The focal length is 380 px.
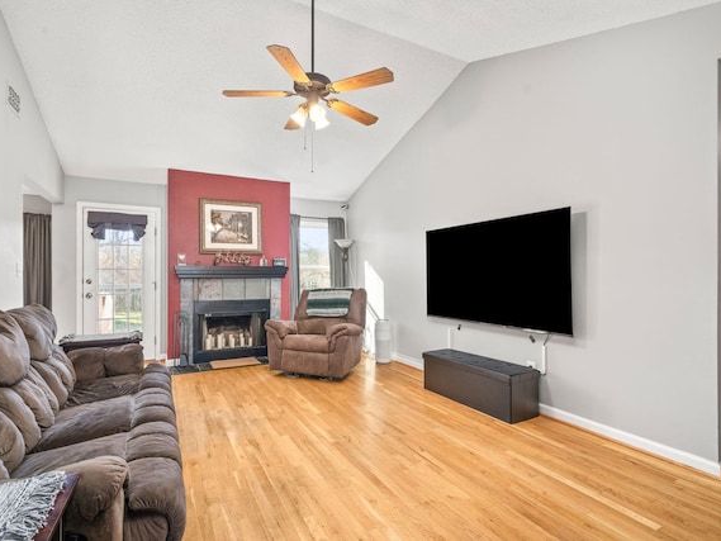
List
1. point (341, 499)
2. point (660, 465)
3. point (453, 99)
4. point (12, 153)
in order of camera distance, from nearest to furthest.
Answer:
point (341, 499)
point (660, 465)
point (12, 153)
point (453, 99)

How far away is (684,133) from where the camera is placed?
8.27 ft

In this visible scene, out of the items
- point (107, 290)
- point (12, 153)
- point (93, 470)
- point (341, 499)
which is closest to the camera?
point (93, 470)

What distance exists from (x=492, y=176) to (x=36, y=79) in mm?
4400

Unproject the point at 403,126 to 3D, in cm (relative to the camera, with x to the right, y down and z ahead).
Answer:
(55, -186, 489)

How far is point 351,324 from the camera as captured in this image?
14.7 feet

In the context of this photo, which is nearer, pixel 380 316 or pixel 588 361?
pixel 588 361

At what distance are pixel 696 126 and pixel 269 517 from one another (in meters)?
3.44

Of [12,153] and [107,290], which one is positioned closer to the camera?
[12,153]

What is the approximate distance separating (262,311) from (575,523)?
14.8 feet

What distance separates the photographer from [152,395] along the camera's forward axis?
231 cm

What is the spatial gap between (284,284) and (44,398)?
13.1 ft

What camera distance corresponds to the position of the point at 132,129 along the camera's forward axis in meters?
4.20

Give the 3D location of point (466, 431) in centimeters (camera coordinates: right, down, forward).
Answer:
(83, 126, 300)

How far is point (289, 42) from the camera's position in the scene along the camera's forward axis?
134 inches

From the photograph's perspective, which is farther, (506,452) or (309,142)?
(309,142)

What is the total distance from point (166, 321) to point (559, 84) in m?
5.32

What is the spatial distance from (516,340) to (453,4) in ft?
9.20

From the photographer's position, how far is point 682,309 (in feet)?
8.34

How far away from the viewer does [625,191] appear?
2.81 m

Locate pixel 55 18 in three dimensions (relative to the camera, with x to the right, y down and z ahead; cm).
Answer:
(-238, -196, 286)

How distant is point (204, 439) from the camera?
2.82m

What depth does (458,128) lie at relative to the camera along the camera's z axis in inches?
166
